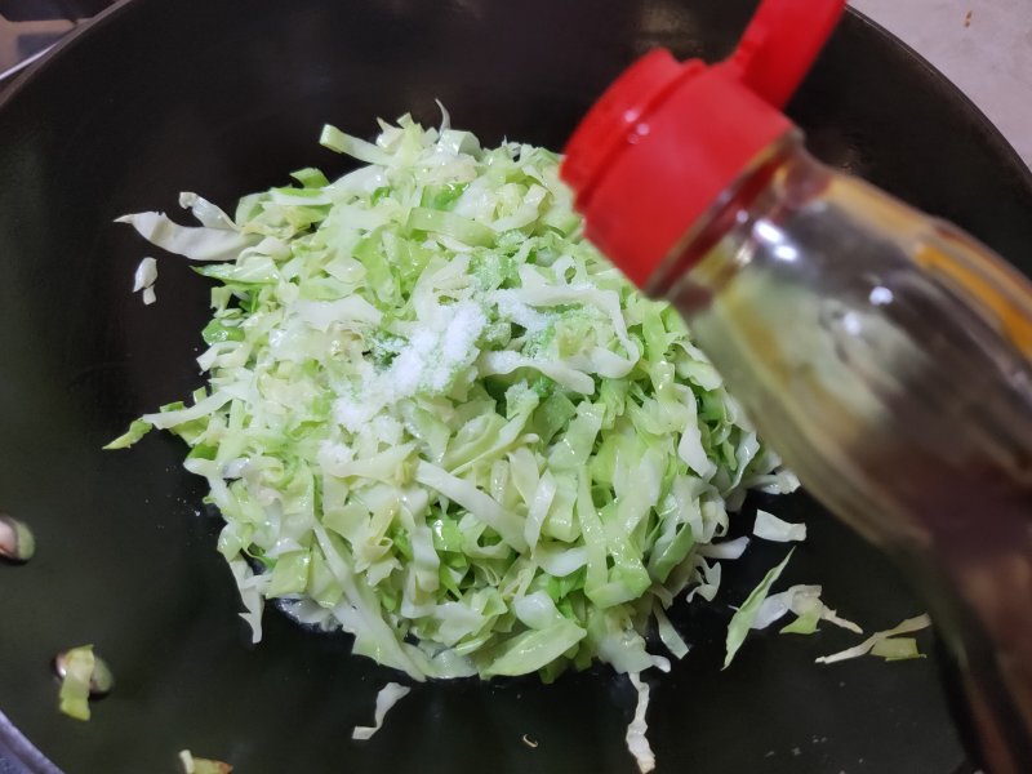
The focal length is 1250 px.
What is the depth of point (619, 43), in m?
0.342
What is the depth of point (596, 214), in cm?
19.0
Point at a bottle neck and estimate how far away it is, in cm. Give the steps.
Pixel: (728, 218)
Endpoints: (658, 297), (801, 133)
Apparent size = √((801 - 658)² + (297 - 133)²) = 218 px
Real size ≈ 3.3 cm
Depth = focal length × real size / apparent size = 1250 × 3.3 / 218 = 18.9 cm
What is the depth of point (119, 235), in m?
0.325
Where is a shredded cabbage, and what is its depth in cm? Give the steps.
Pixel: (454, 416)
Endpoints: (186, 194), (743, 632)
Apparent size = √((743 - 186)² + (632 - 194)²) = 709 px
Real size ≈ 17.8 cm
Depth = focal length × real size / apparent size = 1250 × 17.8 / 709 = 31.4 cm
